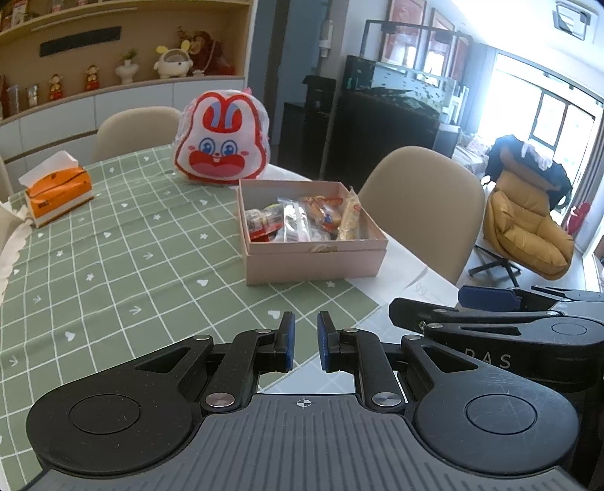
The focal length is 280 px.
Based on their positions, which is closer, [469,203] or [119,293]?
[119,293]

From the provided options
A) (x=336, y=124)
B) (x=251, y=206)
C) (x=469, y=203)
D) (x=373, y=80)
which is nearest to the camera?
(x=251, y=206)

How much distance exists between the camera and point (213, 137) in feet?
1.74

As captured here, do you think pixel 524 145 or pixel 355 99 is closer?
pixel 524 145

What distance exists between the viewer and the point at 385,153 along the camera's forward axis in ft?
6.92

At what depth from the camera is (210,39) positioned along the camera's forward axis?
129.5cm

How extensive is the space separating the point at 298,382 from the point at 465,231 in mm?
617

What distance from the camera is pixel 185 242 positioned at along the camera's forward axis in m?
0.42

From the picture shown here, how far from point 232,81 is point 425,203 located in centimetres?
125.1

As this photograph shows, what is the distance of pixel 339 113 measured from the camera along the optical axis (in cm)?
229.7

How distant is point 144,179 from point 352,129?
2.06m

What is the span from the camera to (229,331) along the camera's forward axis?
306mm

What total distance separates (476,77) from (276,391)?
4897mm

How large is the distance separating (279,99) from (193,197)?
2.90m

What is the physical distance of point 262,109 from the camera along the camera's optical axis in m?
0.54

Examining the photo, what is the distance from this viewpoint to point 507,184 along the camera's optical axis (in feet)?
5.51

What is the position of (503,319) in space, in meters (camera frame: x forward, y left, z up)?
(0.106, -0.094, -0.033)

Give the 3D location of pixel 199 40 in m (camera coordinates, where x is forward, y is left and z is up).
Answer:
(1.245, 0.610, 1.237)

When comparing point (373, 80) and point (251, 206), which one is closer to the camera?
point (251, 206)

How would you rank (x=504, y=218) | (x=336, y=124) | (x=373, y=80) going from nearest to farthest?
(x=504, y=218) → (x=373, y=80) → (x=336, y=124)

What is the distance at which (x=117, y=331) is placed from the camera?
26.8 centimetres

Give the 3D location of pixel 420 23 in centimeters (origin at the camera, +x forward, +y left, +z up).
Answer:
(224.8, -134.4, 260.8)

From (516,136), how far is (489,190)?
539 mm
